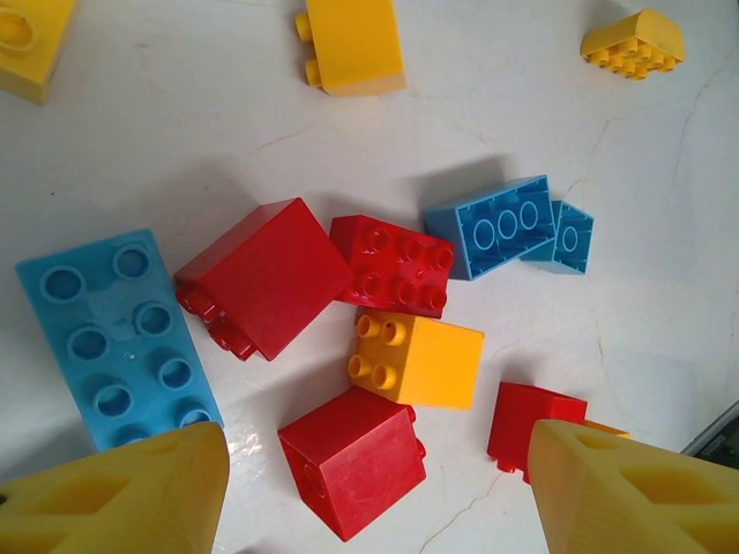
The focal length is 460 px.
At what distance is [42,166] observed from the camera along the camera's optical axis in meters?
0.12

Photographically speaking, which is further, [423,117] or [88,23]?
[423,117]

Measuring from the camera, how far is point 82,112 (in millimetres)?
128

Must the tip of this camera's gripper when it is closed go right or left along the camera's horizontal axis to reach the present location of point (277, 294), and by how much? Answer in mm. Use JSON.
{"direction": "left", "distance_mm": 28}

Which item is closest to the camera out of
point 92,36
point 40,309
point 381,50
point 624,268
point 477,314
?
point 40,309

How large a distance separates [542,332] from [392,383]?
0.13 meters

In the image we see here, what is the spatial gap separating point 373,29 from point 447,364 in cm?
12.1

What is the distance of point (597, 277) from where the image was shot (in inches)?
11.34

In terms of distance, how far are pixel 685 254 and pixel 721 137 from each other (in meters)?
0.12

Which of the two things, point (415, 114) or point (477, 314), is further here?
point (477, 314)

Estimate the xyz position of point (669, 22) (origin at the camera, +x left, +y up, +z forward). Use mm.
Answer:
(-174, 148, 261)

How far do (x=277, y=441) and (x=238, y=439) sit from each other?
0.01m

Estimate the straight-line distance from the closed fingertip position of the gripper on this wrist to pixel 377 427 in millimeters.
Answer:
63

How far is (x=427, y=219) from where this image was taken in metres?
0.20

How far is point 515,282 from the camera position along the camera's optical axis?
0.24 m

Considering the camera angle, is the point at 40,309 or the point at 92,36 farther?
the point at 92,36

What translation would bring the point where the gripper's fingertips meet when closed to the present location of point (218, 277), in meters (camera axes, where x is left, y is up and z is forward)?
(0.042, 0.035, 0.028)

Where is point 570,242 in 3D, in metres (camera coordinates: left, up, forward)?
(-0.104, 0.017, 0.235)

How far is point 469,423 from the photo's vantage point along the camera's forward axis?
226 mm

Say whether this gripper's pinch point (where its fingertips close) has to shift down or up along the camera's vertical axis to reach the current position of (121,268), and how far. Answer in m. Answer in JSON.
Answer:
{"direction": "up", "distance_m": 0.037}

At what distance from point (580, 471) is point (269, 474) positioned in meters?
0.12

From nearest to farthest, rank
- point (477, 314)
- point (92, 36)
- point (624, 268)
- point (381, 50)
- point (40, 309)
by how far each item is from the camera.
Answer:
point (40, 309), point (92, 36), point (381, 50), point (477, 314), point (624, 268)

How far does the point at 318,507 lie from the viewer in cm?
15.9

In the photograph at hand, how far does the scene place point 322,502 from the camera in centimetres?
15.2

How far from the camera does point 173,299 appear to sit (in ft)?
0.41

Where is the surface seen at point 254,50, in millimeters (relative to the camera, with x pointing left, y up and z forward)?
(40, 78, 155)

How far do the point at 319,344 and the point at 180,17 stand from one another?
4.71 inches
